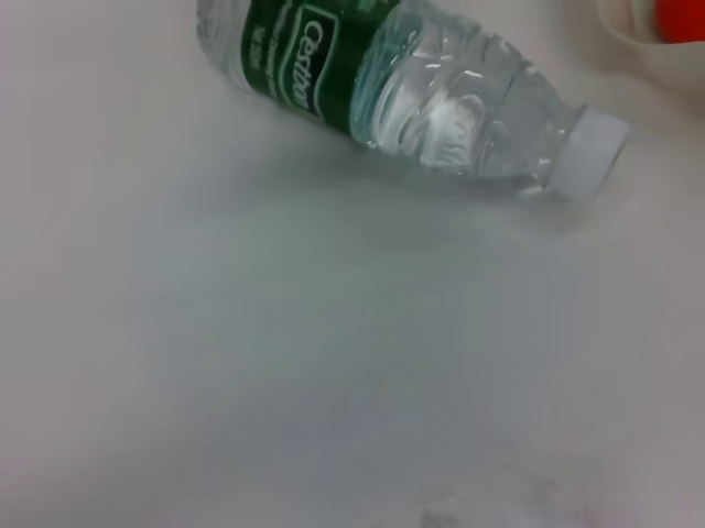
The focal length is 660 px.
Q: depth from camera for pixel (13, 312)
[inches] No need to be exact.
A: 10 inches
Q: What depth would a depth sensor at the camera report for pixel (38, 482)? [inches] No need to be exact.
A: 9 inches
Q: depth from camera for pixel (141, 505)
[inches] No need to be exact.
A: 9 inches
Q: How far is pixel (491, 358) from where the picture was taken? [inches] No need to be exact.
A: 10 inches
